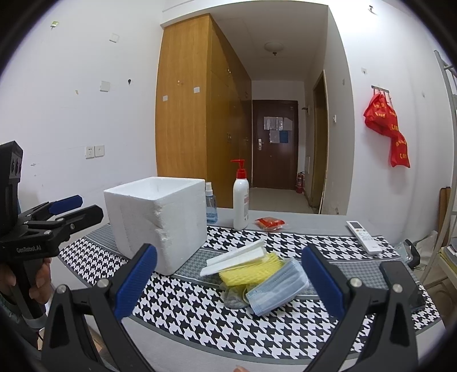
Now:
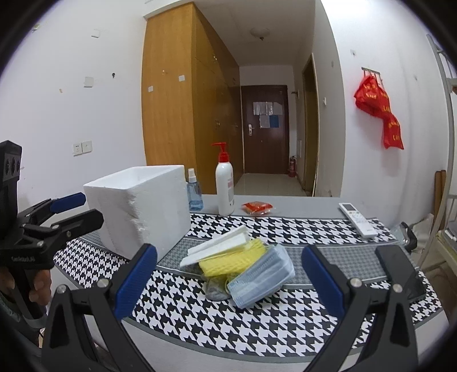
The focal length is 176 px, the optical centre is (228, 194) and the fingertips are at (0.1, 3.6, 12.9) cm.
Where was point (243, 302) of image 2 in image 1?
[261, 310]
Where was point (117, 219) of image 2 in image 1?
[140, 228]
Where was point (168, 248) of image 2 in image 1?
[185, 258]
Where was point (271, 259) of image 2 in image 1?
[289, 271]
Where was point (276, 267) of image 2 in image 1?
[293, 278]
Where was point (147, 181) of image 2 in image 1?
[173, 193]
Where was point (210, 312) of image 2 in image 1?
[228, 319]
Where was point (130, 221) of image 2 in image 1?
[155, 231]
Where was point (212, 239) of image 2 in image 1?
[230, 252]
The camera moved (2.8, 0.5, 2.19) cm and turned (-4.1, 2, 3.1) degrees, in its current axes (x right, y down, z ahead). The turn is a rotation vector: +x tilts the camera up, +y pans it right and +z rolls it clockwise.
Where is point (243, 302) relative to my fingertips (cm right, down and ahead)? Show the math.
Same point in image 1: (261, 310)
Lens distortion: too large to triangulate
Estimated depth ≈ 19.9 cm
Right of the camera ≈ 2.0 cm
Down from the camera ≈ 14.1 cm
From the fingertips = (right, down, depth) − fingertips = (2.0, 14.1, 19.9) − (0.1, 3.6, 12.9) = (1.9, 10.5, 7.0) cm
Between the fingers? no
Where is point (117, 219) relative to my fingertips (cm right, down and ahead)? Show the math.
Same point in image 1: (140, 228)
Lens distortion: too large to triangulate
Estimated depth ≈ 26.4 cm
Right of the camera ≈ -19.8 cm
Down from the camera ≈ 4.4 cm
From the fingertips = (right, down, depth) − fingertips = (-19.8, 4.4, 26.4) − (0.1, 3.6, 12.9) = (-19.9, 0.8, 13.5) cm
Between the fingers? no
